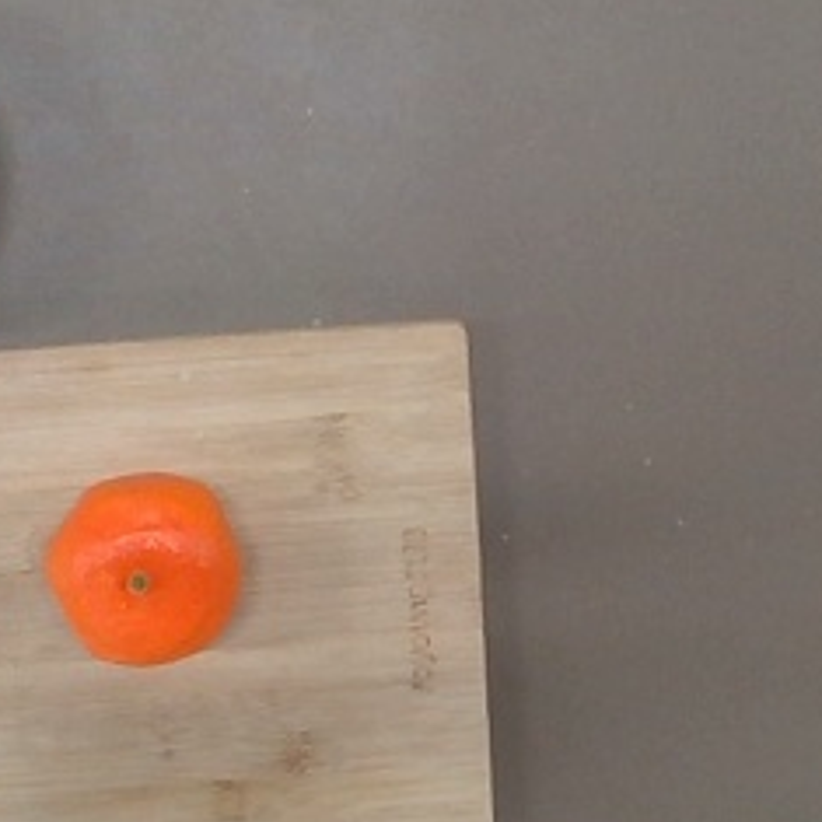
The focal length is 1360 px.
The width of the orange located at (141, 564) is 7 centimeters.
